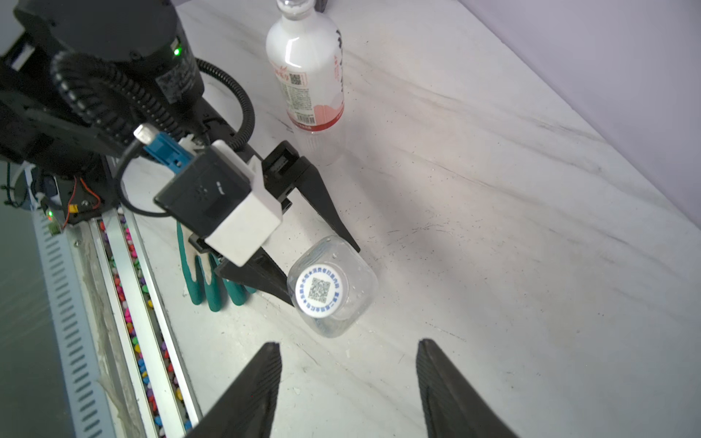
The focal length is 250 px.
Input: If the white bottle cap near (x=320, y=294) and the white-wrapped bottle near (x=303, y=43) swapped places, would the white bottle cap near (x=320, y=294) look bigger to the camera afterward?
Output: No.
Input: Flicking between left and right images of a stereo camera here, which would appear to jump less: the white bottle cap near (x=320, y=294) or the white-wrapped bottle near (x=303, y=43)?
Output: The white-wrapped bottle.
